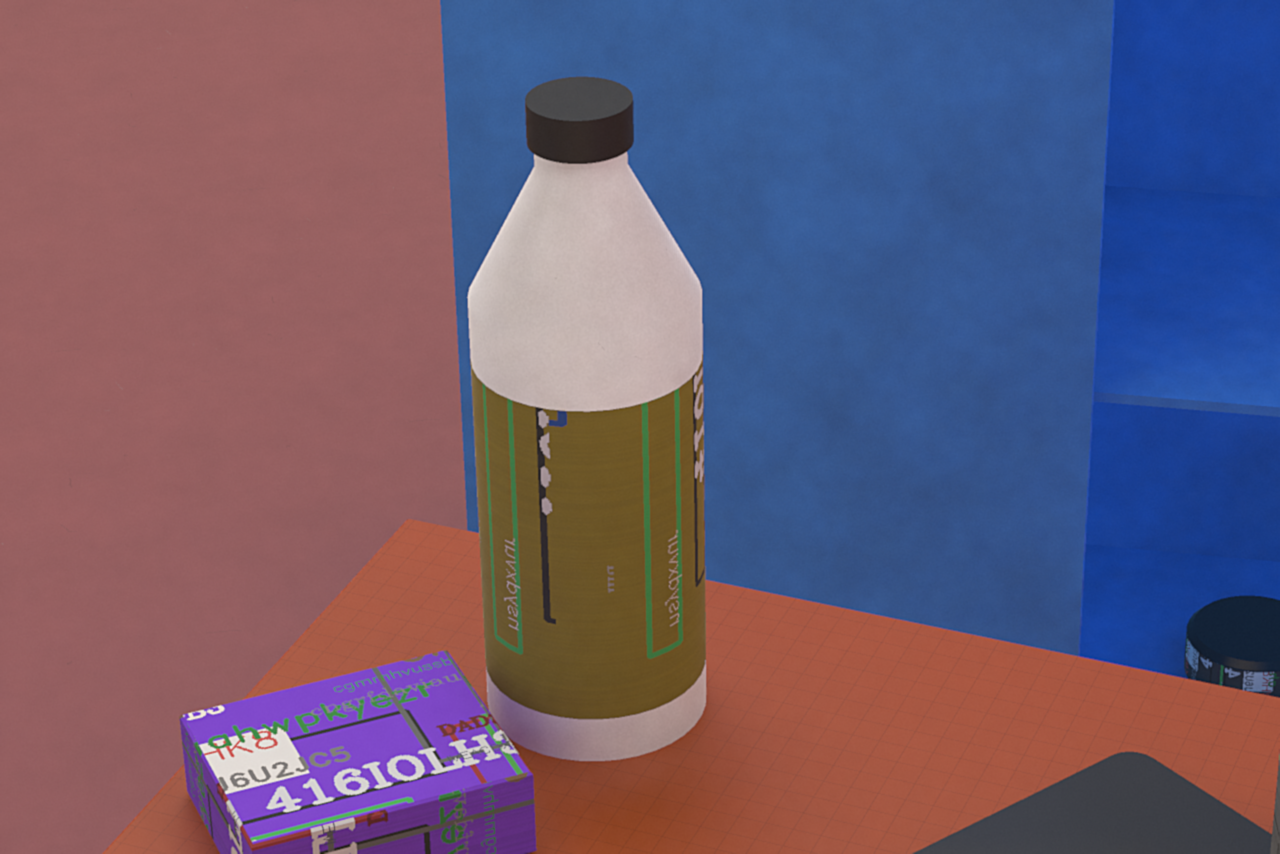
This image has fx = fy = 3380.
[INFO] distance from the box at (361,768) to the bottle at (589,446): 112mm
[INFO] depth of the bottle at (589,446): 951mm
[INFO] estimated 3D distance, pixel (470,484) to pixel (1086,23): 475mm
